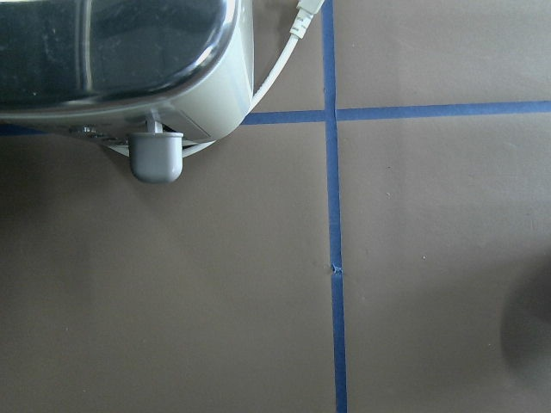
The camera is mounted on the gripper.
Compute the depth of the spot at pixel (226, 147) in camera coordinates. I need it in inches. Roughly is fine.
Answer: 13 in.
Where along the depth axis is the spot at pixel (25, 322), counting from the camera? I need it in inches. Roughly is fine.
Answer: 14 in.
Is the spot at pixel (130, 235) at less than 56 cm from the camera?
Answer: Yes.
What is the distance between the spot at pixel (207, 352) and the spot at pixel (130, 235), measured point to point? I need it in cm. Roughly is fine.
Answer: 12 cm.
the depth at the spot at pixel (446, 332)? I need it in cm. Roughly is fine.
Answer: 35 cm.
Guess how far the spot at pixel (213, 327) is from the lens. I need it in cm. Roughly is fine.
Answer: 35 cm.
